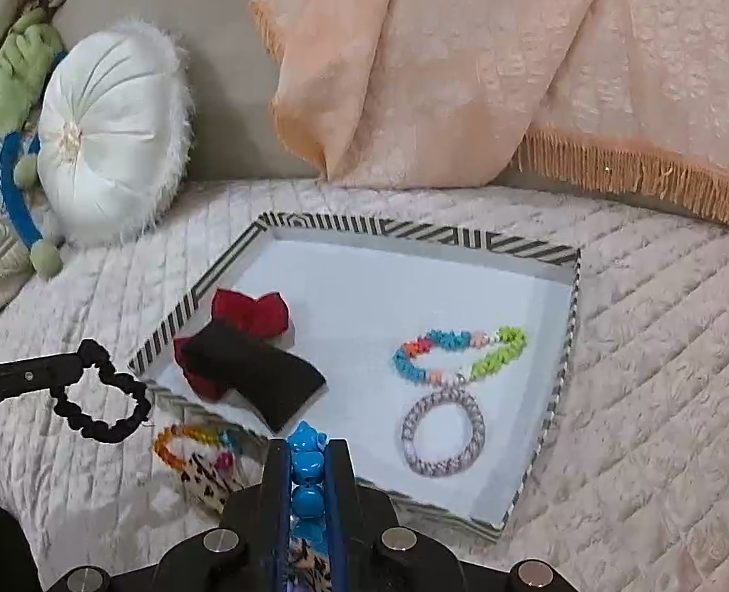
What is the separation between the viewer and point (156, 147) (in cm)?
54.4

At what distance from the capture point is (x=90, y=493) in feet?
0.95

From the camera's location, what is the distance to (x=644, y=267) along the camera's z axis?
33.7cm

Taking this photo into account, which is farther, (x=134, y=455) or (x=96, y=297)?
(x=96, y=297)

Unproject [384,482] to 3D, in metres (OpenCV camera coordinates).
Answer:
(0.015, 0.116, 0.259)

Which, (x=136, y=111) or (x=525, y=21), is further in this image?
(x=136, y=111)

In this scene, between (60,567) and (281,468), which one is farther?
(60,567)

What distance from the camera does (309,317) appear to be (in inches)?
15.15

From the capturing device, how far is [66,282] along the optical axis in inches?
23.36

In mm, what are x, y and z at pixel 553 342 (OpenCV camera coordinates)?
(141, 31, 305)

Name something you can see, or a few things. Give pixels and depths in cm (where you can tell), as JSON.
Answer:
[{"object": "blue bead bracelet", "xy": [306, 471]}, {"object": "quilted cream bedspread", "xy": [686, 407]}, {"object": "round white cushion", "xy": [112, 136], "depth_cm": 53.3}, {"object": "striped tray", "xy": [507, 419], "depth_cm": 27.1}, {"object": "peach fringed throw", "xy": [543, 15], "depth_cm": 31.6}]

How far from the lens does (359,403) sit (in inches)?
12.07

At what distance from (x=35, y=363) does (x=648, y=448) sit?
376mm

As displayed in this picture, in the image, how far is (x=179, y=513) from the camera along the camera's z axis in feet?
0.87

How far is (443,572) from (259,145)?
2.163ft

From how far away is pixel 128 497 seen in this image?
28.2 centimetres

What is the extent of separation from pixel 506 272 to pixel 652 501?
22.0 centimetres

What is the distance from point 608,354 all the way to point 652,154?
21.3 cm
